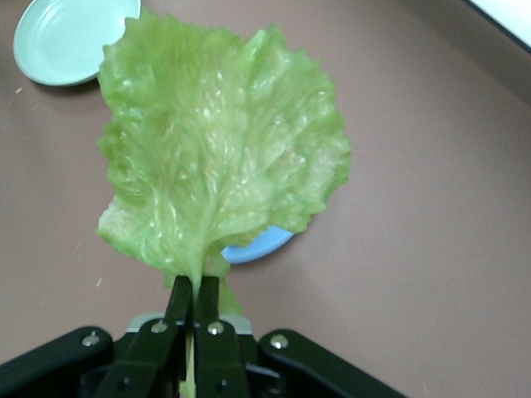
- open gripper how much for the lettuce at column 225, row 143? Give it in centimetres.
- Around 9.5 centimetres, I'd say.
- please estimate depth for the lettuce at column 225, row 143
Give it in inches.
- It's roughly 5.7 inches from the lens.
